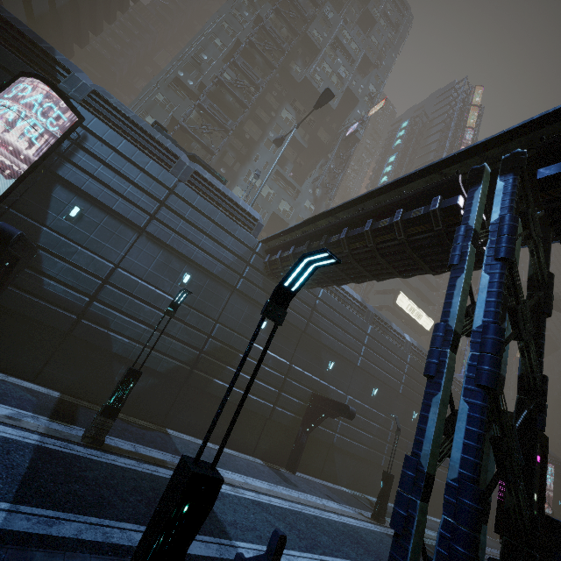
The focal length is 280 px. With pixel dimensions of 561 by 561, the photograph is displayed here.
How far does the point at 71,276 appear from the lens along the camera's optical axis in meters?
12.9

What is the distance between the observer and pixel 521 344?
7.51 m

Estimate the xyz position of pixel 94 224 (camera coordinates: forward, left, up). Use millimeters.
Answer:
(13758, 9136, 2730)

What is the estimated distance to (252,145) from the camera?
118 feet

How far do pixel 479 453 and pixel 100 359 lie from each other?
14739 millimetres

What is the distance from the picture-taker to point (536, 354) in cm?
717

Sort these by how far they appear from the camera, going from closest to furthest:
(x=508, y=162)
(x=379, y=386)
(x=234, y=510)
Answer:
1. (x=508, y=162)
2. (x=234, y=510)
3. (x=379, y=386)

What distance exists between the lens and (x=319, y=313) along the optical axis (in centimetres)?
2081

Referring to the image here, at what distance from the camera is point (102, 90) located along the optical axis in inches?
588

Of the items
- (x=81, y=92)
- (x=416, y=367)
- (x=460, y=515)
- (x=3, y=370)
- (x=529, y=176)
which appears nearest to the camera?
(x=460, y=515)

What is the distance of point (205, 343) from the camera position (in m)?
16.2

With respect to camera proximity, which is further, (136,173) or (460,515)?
(136,173)

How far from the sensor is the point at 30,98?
12711 millimetres

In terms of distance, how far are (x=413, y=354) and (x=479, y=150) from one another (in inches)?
925

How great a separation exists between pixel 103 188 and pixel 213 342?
979cm

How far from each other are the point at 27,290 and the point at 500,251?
667 inches

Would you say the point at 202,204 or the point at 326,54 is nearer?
the point at 202,204

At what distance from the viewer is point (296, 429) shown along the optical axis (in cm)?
1867

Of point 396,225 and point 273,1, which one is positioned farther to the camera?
point 273,1

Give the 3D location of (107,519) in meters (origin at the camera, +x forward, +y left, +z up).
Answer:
(5.97, 3.69, -5.09)

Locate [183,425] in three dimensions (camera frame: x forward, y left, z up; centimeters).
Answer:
(1509, 521, -780)

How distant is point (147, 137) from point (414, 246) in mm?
15087

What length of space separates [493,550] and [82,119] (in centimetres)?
4160
